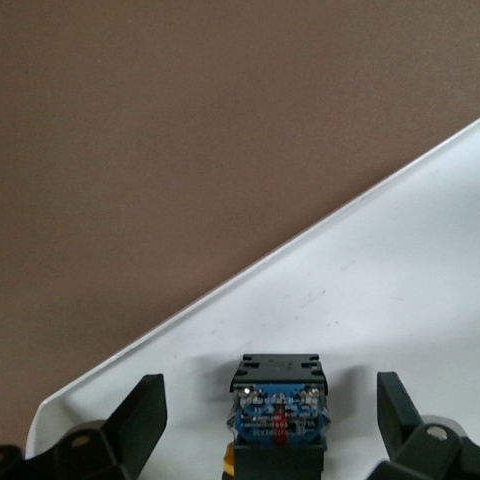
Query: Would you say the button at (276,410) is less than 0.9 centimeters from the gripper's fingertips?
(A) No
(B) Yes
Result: A
